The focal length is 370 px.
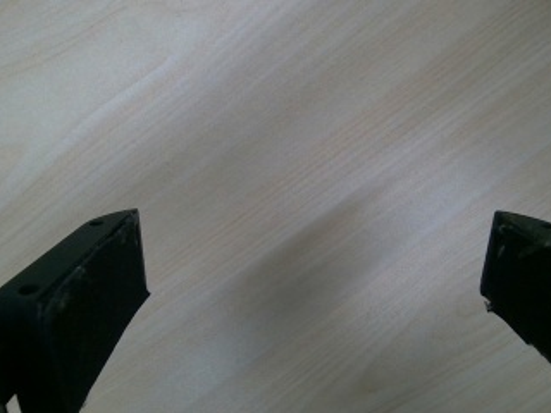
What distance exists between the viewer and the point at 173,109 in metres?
0.155

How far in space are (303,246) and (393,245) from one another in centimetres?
3.7

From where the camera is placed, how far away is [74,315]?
0.218 feet

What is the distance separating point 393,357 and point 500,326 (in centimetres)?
4.7

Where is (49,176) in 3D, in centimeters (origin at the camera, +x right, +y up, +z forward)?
(-9.5, 1.3, 15.6)

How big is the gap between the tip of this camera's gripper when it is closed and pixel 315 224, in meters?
0.043

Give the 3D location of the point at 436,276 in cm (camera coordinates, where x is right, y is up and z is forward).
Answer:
(6.7, -2.9, 15.5)

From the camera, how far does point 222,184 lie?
15.5cm

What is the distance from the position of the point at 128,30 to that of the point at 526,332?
6.74 inches

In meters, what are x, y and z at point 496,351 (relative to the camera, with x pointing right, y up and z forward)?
(0.093, -0.061, 0.155)

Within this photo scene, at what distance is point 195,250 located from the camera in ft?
0.511

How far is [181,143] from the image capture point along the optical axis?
155 millimetres

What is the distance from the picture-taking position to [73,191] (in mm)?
156

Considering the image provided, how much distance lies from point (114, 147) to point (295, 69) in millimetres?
82

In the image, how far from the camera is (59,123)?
15.5cm

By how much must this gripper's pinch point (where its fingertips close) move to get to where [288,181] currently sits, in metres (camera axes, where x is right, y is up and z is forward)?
(-0.006, 0.017, 0.042)

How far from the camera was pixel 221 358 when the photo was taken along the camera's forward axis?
15.6cm

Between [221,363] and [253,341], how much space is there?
17mm

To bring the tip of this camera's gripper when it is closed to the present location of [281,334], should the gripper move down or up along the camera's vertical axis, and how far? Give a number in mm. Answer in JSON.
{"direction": "down", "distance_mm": 47}

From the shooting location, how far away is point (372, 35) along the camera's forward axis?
154 mm

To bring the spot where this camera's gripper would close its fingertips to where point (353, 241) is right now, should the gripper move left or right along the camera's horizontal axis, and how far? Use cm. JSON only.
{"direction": "right", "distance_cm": 2.1}

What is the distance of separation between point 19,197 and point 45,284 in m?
0.118
